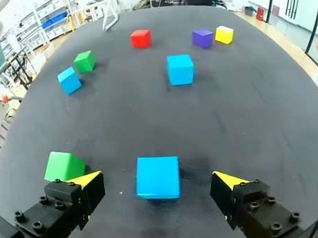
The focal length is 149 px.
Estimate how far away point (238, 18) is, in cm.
40.1
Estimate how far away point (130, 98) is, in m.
0.189
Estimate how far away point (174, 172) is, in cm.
10.2
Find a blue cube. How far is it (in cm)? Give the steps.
Pixel: (157, 177)
Edge pixels: (136, 178), (180, 177)
Size in the image = √((180 − 136)² + (178 − 177)²) = 44 px
Physical size ≈ 3.1 cm
Depth = focal length × physical size / size in the image = 149 × 3.1 / 44 = 10.5 cm
